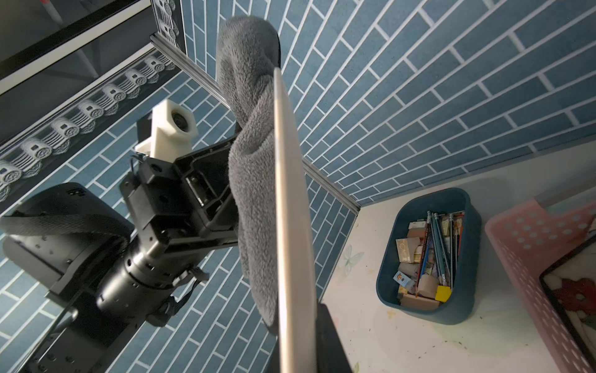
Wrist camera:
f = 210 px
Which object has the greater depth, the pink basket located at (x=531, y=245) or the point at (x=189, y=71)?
The point at (x=189, y=71) is farther.
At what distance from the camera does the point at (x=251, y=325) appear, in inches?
Its depth is about 26.3 inches.
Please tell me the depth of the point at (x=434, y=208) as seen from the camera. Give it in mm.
I'd estimate 488 millimetres.
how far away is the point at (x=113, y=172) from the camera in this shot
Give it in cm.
Approximately 57.9 centimetres.
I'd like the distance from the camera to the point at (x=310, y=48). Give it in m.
Roughly 0.490 metres.
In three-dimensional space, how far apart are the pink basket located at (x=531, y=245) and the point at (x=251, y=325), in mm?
About 697 millimetres, straight-line.
